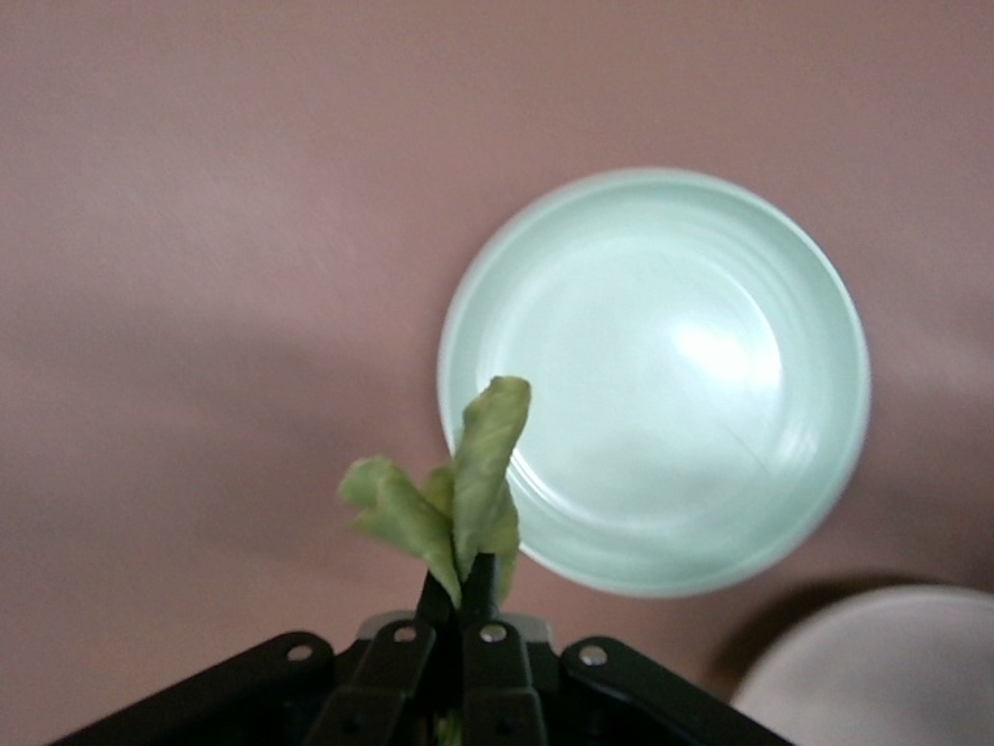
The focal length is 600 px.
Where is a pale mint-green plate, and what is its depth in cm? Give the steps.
Pixel: (681, 330)
Endpoints: (532, 204), (783, 555)
Size in the image = sqrt((783 - 532)**2 + (555 - 204)**2) = 432 px
Actual size ~ 20.2 cm
Depth = focal length * actual size / size in the image = 600 * 20.2 / 432 = 28.1 cm
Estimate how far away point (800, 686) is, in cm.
30.1
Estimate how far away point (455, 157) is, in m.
0.311
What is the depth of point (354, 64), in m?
0.313
